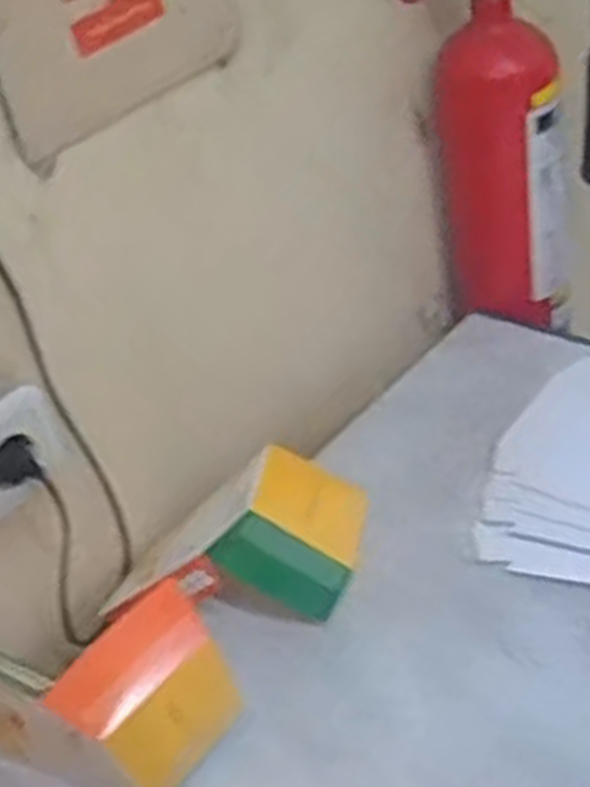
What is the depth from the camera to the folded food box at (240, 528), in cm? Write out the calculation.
Edges: (100, 613), (366, 495)
Actual size across the view ≈ 22.1 cm
Size in pixels = √((366 − 100)² + (613 − 495)²) = 291 px
Focal length ≈ 1100 px
Distance from the camera = focal length × actual size / size in pixels = 1100 × 22.1 / 291 = 83.5 cm
